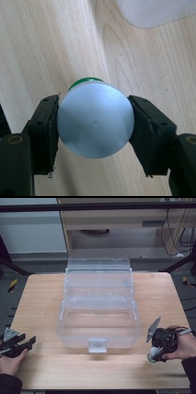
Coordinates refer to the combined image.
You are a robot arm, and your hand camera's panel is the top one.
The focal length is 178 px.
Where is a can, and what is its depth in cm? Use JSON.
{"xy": [95, 122], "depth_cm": 8.5}
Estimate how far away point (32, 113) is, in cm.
19.4
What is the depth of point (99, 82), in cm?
8.8
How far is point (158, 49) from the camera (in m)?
0.183
